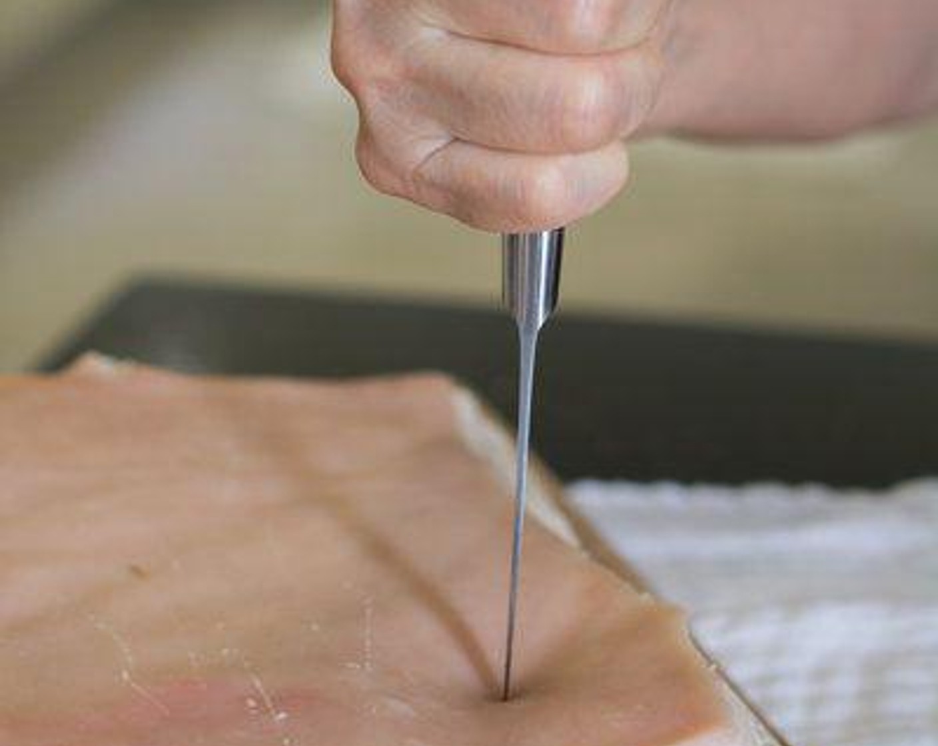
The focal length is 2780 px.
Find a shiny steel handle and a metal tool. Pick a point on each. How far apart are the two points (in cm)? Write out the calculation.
Shiny steel handle: at (531, 276), depth ≈ 56.1 cm
Metal tool: at (528, 314), depth ≈ 56.4 cm
Offset in the image plane ≈ 0.8 cm
Depth offset = 56.4 - 56.1 = 0.3 cm
Straight-line distance = √(offset in the image plane² + depth offset²) = √(0.8² + 0.3²) = 0.9 cm
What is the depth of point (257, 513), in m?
0.673
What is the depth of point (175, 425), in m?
0.722
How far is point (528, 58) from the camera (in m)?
0.536
